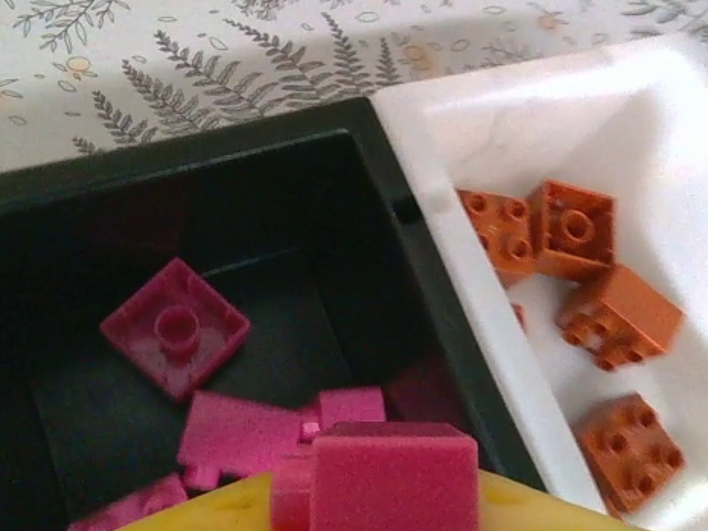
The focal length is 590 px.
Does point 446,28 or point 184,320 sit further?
point 446,28

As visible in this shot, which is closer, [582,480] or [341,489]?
[341,489]

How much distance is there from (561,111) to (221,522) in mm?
171

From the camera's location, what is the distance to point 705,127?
0.194m

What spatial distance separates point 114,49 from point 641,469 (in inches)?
9.84

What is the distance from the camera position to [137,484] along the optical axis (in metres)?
0.180

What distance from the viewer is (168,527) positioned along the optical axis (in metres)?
0.073

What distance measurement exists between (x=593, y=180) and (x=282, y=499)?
213 mm

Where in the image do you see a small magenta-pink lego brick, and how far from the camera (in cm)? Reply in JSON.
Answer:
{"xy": [395, 504], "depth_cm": 7.0}

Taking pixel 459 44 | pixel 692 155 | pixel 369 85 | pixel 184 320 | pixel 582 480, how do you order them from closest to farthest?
pixel 582 480 → pixel 184 320 → pixel 692 155 → pixel 369 85 → pixel 459 44

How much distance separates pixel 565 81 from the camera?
181 millimetres

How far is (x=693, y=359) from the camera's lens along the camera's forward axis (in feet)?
0.728

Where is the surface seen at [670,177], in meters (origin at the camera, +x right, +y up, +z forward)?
(0.113, 0.031, 0.210)

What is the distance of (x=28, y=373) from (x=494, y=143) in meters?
0.164

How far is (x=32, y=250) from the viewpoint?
0.140 m

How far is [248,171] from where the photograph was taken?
0.492 feet

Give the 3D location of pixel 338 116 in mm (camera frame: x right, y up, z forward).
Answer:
(-4, 38, 154)

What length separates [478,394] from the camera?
138 millimetres
